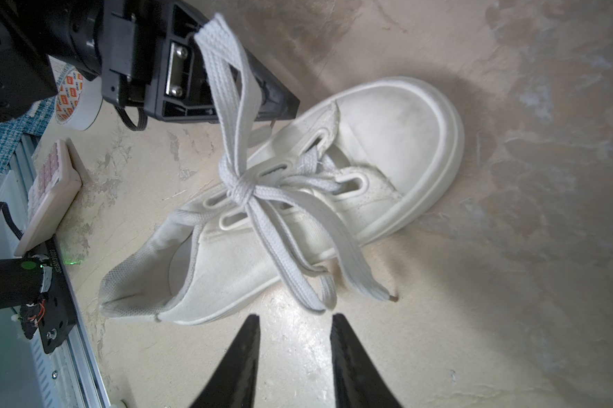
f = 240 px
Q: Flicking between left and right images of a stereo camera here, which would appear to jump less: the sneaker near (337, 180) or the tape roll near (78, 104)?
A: the tape roll
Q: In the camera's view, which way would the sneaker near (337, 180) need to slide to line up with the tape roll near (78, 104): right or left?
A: left
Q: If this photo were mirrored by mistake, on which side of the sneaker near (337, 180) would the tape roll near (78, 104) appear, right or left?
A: right
